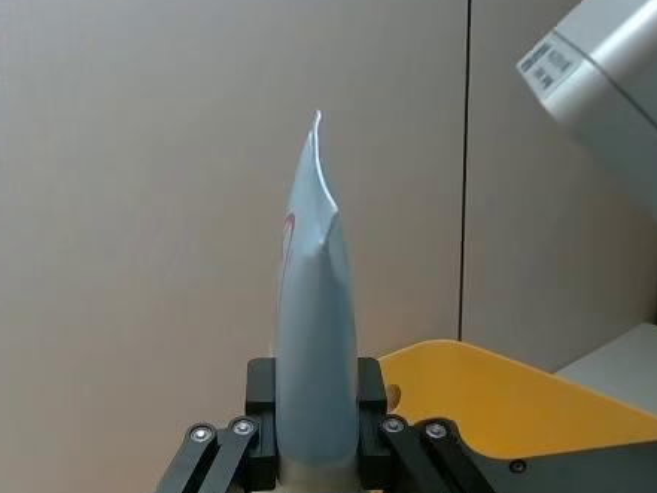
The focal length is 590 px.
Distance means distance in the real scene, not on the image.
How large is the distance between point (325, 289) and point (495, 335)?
0.553 m

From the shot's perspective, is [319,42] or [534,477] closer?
[534,477]

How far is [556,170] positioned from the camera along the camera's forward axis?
0.662 metres

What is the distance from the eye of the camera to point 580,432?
48.2cm

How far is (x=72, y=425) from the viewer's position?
1.201ft

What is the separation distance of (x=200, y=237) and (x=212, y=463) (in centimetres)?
27.1

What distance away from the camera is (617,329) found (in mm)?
839

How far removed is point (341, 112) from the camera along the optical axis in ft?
1.503

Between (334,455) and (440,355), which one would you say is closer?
(334,455)

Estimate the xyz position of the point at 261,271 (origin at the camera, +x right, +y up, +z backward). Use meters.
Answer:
(-0.051, -0.019, -0.439)

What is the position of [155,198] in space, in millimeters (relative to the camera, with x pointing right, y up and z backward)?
(-112, 31, -376)

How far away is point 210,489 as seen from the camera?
0.449ft

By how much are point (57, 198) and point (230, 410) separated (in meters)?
0.206

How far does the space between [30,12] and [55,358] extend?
20.1cm

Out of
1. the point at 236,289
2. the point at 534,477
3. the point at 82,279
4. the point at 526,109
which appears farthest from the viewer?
the point at 526,109

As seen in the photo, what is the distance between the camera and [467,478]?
13.8cm

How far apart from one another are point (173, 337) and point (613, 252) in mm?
614

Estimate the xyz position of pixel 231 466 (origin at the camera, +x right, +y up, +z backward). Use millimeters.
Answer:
(-24, -55, -142)

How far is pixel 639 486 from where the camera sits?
15.8 centimetres

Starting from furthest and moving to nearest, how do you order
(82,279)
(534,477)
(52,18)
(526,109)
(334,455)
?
(526,109), (82,279), (52,18), (534,477), (334,455)

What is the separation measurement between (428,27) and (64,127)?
310 mm

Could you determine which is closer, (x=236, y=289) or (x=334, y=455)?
(x=334, y=455)

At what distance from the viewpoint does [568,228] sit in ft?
2.306
